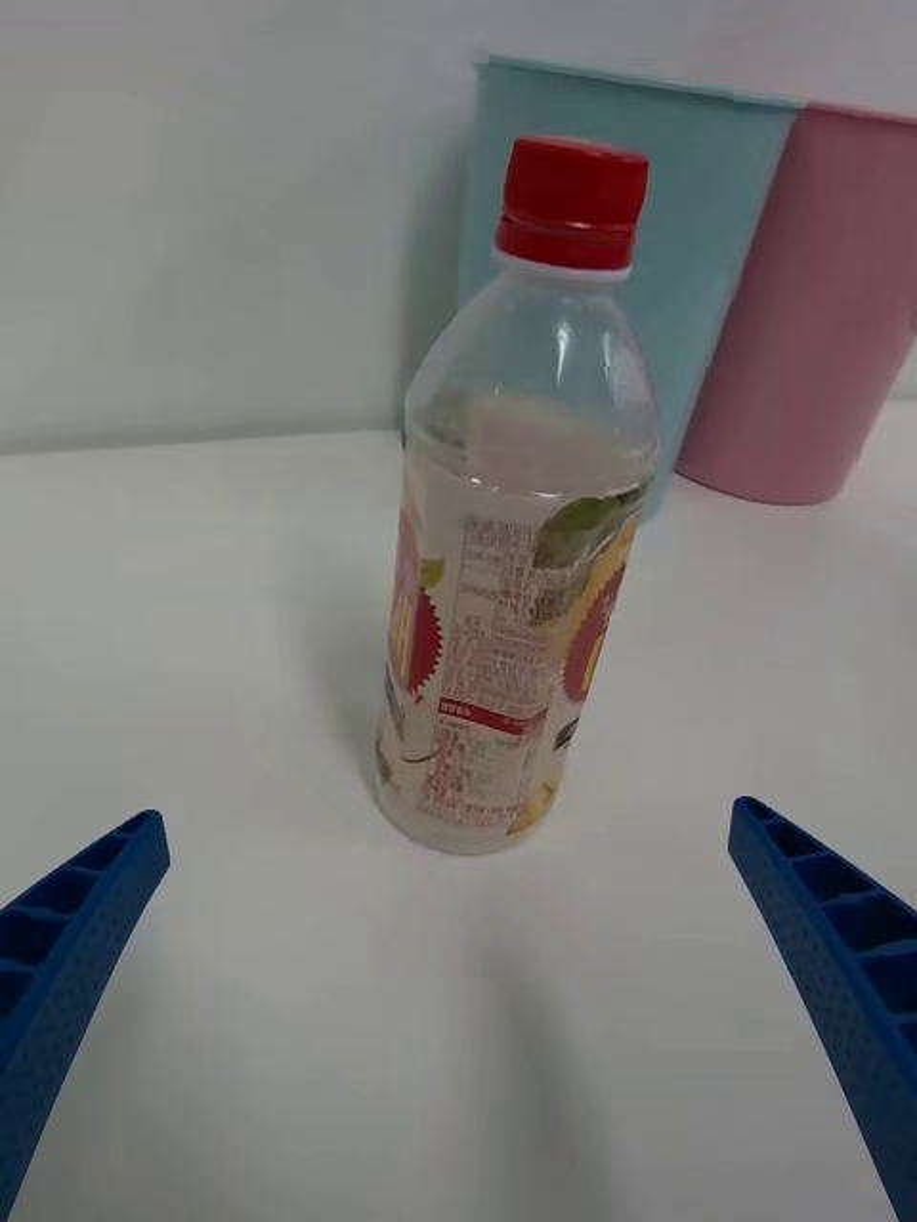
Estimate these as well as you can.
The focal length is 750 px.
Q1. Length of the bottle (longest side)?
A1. 20.2 cm or so.

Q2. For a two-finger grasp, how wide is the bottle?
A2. The bottle: about 6.3 cm.

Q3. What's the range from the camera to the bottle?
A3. Maybe 18.6 cm.

